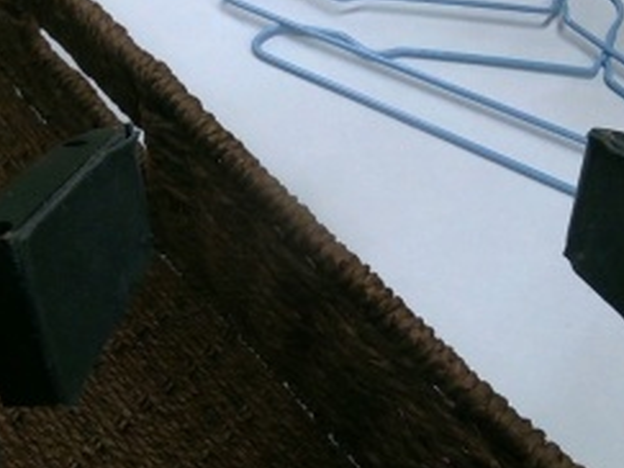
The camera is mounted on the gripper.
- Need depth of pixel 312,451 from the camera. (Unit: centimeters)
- 21.1 cm
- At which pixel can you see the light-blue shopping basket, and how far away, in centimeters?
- No light-blue shopping basket in view
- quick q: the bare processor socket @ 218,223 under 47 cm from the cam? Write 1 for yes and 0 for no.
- No bare processor socket visible
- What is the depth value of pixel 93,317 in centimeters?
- 8.5 cm
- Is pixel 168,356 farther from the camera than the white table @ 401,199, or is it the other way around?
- The white table @ 401,199
